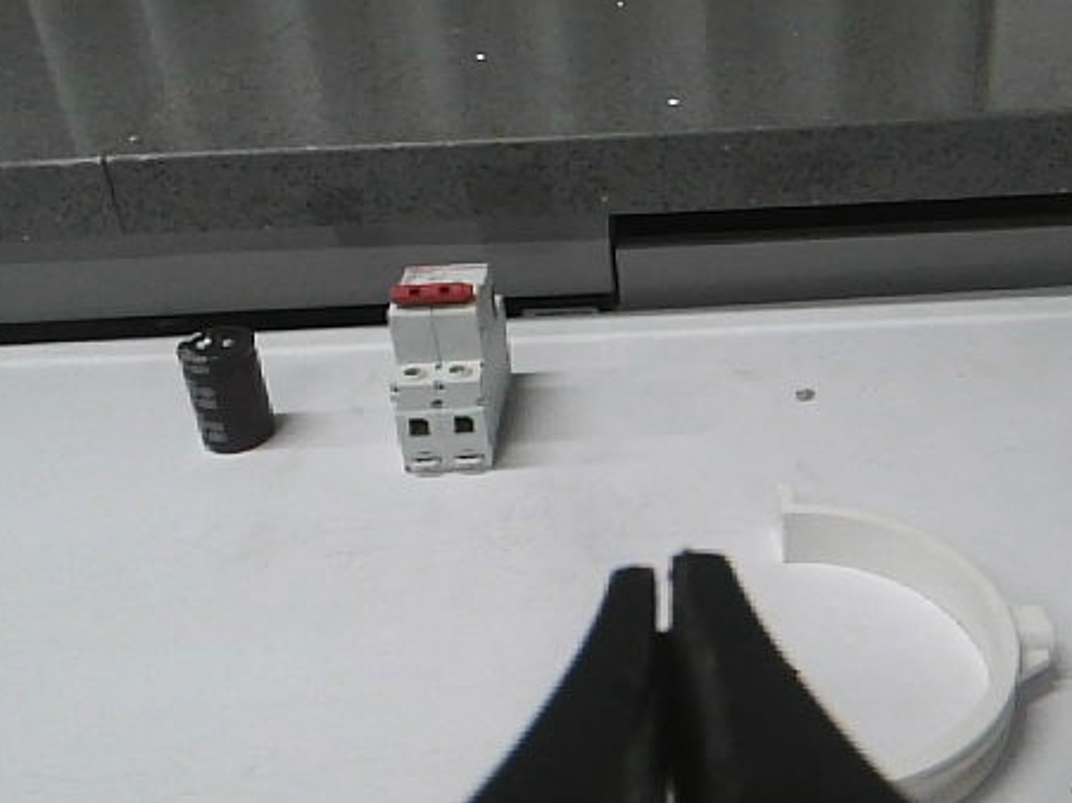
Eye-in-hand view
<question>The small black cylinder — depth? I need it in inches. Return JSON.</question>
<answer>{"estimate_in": 18.9}</answer>
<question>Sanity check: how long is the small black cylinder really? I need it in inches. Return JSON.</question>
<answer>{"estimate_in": 2.1}</answer>
